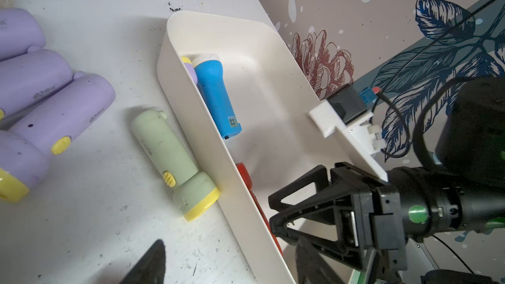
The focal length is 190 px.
To bring the tool in line with the pale green flashlight at column 172, row 158, nudge it left.
The along-axis distance from the fingertips to the pale green flashlight at column 172, row 158 works out to 112 millimetres.
